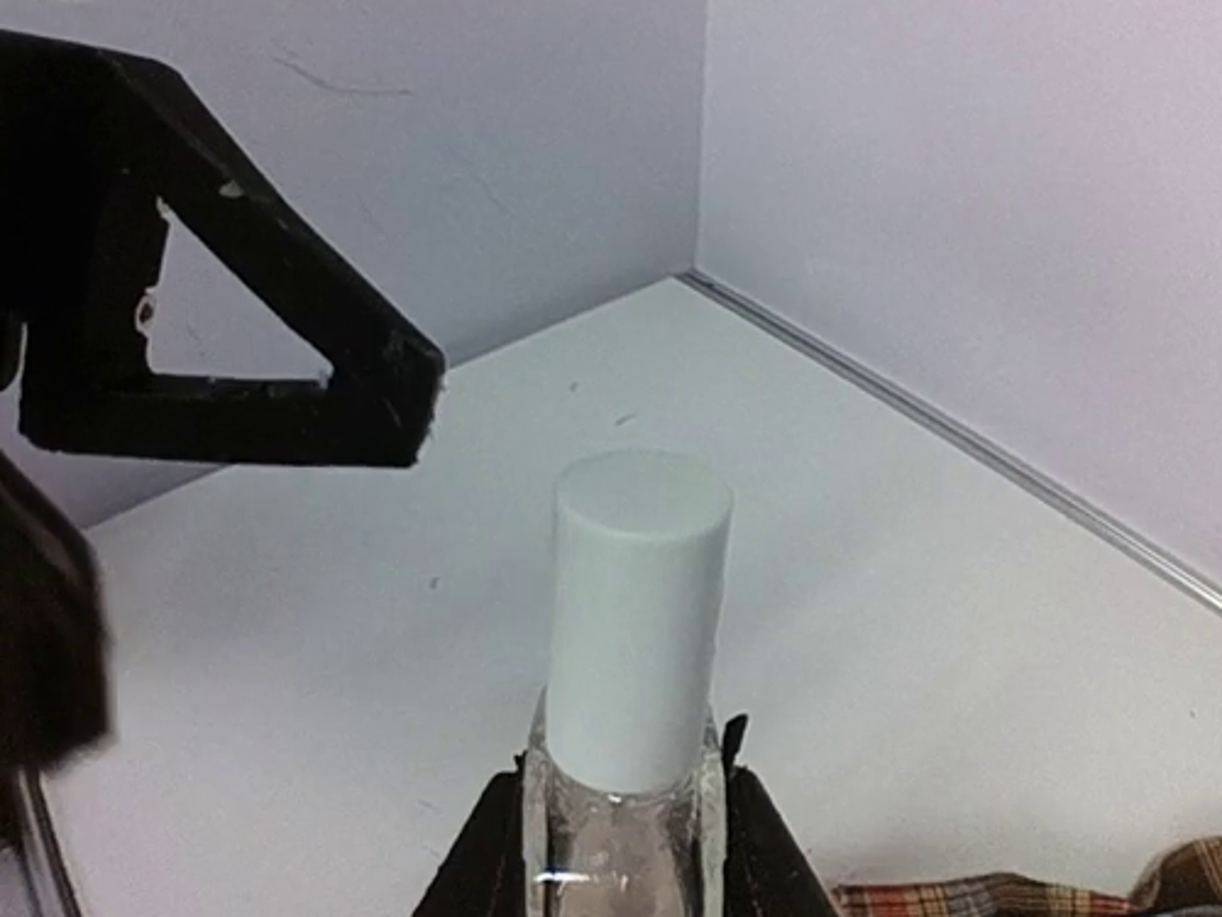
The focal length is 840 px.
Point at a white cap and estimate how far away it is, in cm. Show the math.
Position in the image: (641, 514)
Edge pixels: (556, 617), (715, 628)
Apparent size = √((715 - 556)² + (628 - 617)²) = 159 px
True size ≈ 1.4 cm
Distance = focal length × true size / apparent size = 840 × 1.4 / 159 = 7.4 cm
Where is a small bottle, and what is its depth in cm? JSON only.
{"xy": [626, 791], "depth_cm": 7.4}
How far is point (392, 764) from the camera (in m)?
0.43
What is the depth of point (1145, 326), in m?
0.54
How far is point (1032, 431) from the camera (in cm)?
65.7
